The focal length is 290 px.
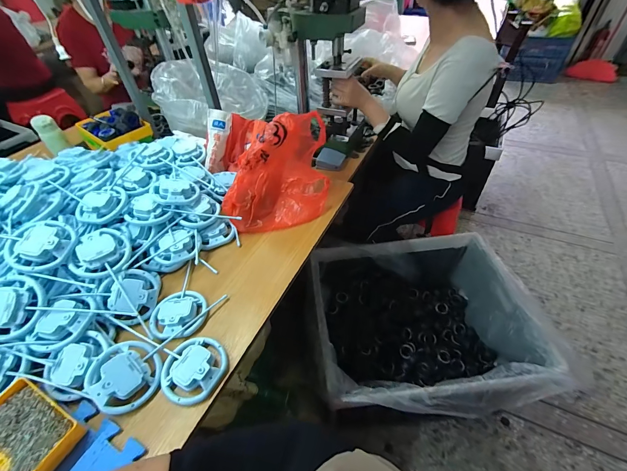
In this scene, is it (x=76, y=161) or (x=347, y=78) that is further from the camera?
(x=347, y=78)

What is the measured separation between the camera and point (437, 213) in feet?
3.719

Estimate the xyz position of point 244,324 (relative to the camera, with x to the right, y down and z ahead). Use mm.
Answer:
(-132, 169, 560)

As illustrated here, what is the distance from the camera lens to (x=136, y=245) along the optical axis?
63.6cm

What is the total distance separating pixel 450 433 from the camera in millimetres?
1099

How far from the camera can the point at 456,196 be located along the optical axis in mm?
1151

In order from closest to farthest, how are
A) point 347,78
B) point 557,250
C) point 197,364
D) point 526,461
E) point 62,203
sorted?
point 197,364, point 62,203, point 347,78, point 526,461, point 557,250

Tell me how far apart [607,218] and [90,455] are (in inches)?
109.91

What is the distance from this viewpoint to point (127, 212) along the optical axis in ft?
2.110

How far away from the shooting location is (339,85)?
89.5 centimetres

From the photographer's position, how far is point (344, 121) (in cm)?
97.4

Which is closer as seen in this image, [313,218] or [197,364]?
[197,364]

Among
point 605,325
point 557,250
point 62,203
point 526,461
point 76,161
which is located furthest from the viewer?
point 557,250

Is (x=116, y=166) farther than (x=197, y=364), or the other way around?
(x=116, y=166)

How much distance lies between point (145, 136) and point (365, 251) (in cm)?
85.6

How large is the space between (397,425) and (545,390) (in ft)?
1.716

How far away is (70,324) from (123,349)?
106mm

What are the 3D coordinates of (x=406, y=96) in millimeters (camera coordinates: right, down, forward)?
(305, -454, 956)

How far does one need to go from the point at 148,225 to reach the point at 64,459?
40.8 cm

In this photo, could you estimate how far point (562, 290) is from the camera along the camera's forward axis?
1542 mm

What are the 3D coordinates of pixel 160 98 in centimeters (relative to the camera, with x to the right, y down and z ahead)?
(-48.0, -42.9, 91.7)

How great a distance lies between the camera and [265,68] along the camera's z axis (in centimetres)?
126.2

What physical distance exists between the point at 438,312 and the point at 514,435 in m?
0.510
